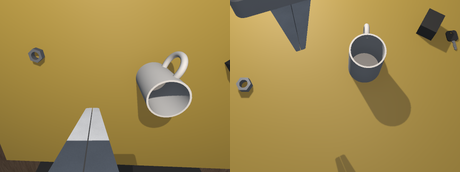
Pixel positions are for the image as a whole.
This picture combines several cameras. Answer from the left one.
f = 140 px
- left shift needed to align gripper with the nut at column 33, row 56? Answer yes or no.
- yes
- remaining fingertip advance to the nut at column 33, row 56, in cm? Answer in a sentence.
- Ignoring sideways offset, the nut at column 33, row 56 is ahead of the fingertips along the approach axis by 14 cm.
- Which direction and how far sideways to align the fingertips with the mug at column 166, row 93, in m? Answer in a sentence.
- Taken left-right from the claw, the mug at column 166, row 93 is located 0.14 m right.
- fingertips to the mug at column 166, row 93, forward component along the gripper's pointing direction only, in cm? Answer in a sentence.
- Measured along the approach axis, the fingertips are short of the mug at column 166, row 93 by 11 cm.
